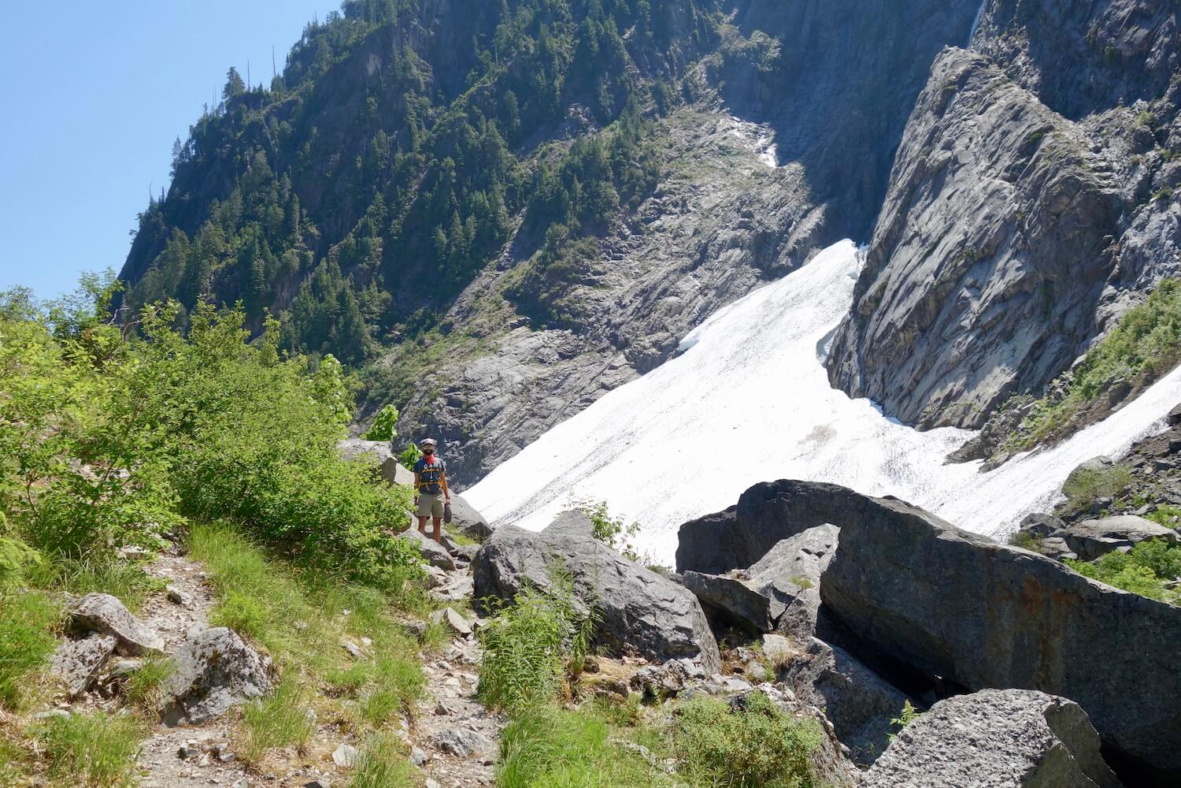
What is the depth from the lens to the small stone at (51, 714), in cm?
532.0
